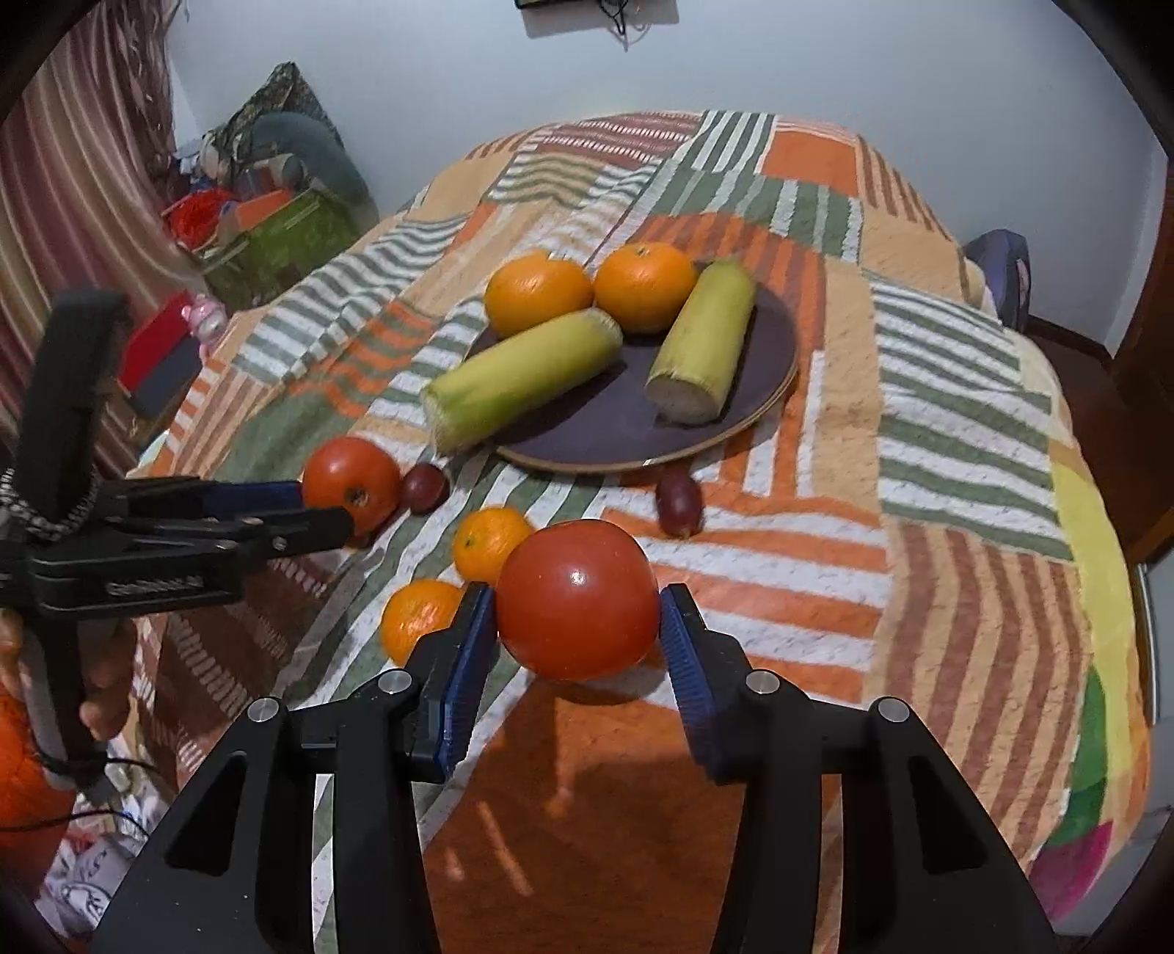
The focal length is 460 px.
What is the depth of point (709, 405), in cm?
18.3
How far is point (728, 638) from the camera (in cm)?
9.3
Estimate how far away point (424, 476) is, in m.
0.20
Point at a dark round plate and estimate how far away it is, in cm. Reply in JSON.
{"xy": [601, 428], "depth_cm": 21.6}
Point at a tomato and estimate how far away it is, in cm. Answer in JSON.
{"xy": [577, 588], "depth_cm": 10.5}
